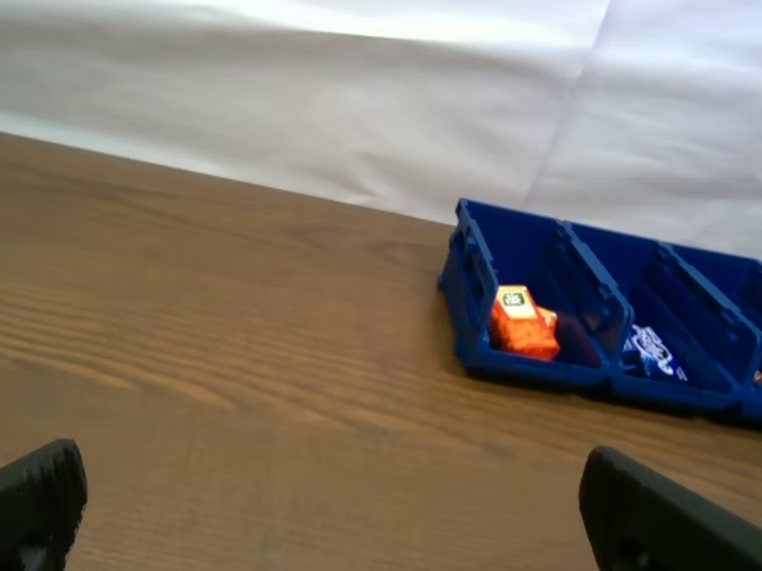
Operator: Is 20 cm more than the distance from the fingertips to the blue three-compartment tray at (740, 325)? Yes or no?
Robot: no
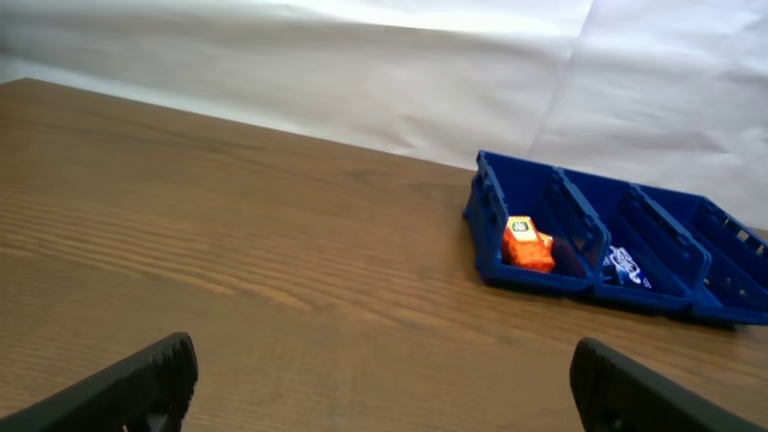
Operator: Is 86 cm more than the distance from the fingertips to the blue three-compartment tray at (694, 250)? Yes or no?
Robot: yes
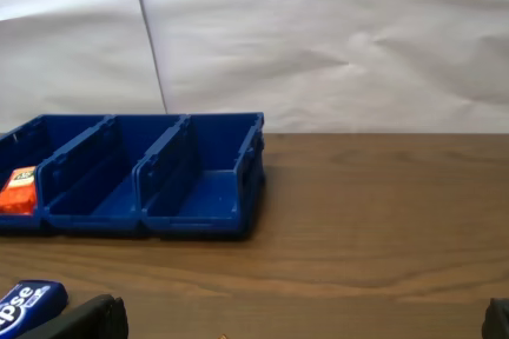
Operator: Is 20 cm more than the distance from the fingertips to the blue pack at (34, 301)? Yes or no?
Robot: no
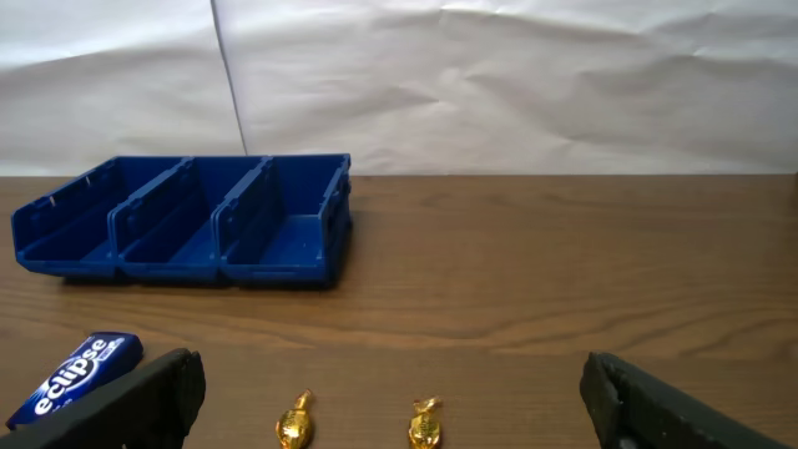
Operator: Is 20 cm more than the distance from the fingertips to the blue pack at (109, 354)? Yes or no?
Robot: no
